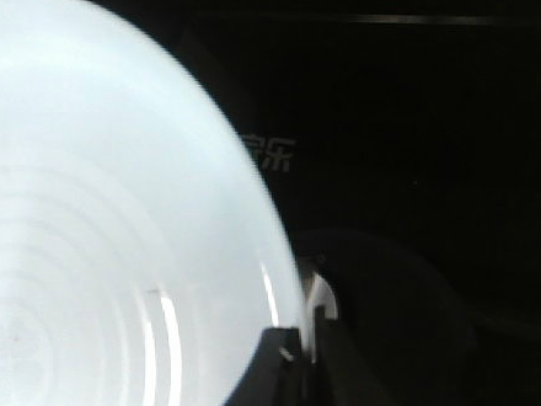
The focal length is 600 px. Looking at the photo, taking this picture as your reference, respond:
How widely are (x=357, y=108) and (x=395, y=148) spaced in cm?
2.5

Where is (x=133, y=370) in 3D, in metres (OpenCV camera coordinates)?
(-0.033, 0.040, 0.146)

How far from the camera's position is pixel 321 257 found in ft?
0.793

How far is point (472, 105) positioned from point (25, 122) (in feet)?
0.527

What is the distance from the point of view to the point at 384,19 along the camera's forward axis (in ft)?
0.846

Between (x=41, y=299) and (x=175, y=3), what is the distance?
202mm

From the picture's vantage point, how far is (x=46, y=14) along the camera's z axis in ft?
0.494

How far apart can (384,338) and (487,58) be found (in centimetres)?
11.6

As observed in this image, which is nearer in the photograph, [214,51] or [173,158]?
[173,158]

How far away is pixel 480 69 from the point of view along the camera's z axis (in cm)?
23.6

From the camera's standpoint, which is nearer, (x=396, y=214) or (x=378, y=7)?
(x=396, y=214)

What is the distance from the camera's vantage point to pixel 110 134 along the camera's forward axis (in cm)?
15.1

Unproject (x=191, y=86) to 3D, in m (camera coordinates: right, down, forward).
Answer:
(-0.018, -0.026, 0.137)

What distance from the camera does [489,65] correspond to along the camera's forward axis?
0.235 meters

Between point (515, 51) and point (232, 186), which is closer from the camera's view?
point (232, 186)

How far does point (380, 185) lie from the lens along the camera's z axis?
0.240 meters

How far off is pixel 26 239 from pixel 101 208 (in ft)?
0.074

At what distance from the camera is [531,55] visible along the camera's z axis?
9.02 inches

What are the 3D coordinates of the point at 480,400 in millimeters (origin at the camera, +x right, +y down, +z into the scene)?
(72, 68, 206)

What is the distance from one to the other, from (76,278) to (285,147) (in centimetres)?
13.0

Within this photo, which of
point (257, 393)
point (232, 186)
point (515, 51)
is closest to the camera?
point (257, 393)

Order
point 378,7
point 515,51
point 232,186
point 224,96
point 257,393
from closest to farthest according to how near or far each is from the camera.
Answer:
point 257,393
point 232,186
point 515,51
point 378,7
point 224,96

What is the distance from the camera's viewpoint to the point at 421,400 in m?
0.214
